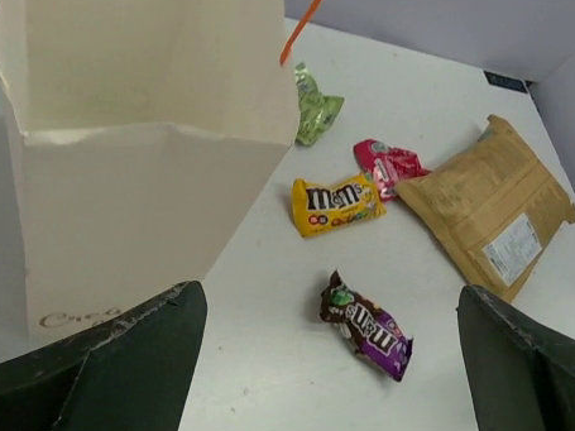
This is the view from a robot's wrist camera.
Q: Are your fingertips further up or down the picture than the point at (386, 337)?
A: up
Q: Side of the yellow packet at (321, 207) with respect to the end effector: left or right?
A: left
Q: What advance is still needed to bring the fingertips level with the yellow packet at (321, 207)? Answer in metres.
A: 0.288
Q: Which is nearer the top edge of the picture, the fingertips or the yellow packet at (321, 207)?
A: the yellow packet at (321, 207)
